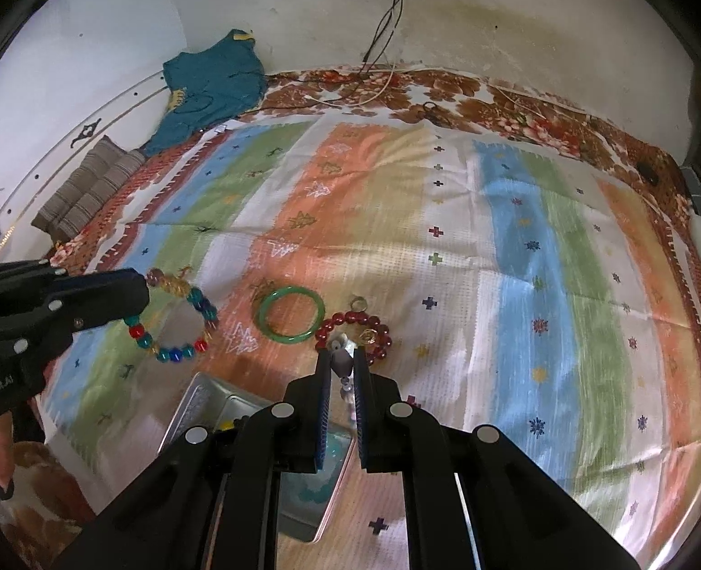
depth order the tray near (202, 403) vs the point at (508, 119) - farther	The point at (508, 119)
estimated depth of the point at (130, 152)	0.591 m
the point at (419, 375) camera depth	0.249 m
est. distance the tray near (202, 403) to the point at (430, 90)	0.874 m
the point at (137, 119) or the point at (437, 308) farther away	The point at (137, 119)
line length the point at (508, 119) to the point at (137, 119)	1.219 m
